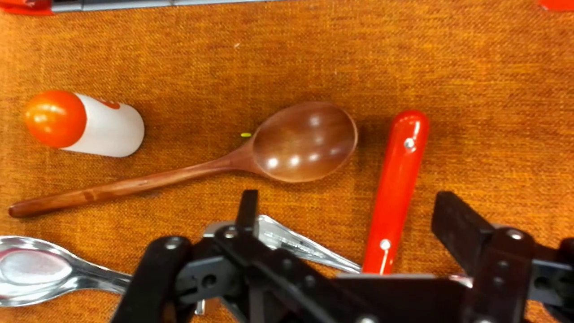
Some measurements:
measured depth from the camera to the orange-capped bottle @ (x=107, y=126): 171 mm
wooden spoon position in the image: (x=305, y=141)
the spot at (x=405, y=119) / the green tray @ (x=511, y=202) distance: not found
